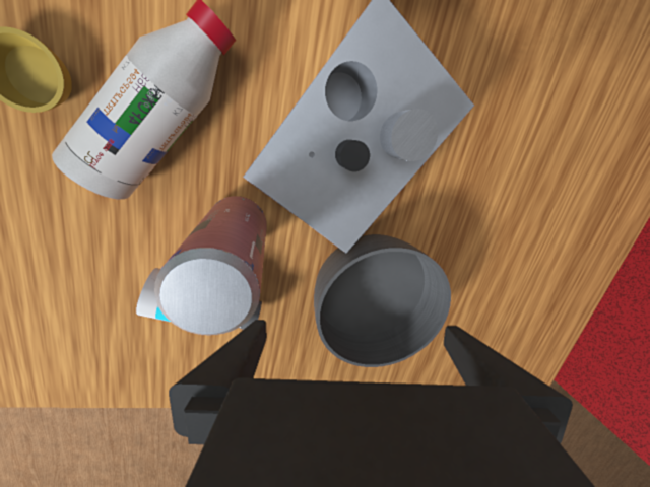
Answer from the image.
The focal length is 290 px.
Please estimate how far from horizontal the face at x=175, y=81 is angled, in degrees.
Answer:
Approximately 22 deg
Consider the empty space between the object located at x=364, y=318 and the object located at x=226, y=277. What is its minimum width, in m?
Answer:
Approximately 0.063 m
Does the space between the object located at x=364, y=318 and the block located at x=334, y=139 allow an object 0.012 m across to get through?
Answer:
No
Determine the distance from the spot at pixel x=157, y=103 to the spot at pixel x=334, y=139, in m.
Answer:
Approximately 0.120 m
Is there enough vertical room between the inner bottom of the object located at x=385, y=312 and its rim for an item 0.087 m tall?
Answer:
No
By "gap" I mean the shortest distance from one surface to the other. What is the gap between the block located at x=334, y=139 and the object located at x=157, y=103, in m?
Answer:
Approximately 0.050 m
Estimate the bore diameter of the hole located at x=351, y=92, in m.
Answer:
Approximately 0.038 m
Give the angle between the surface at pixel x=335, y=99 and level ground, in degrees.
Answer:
Approximately 0 deg
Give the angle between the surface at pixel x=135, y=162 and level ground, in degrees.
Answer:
Approximately 49 deg
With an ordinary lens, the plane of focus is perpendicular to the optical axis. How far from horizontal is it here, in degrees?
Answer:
Approximately 23 deg
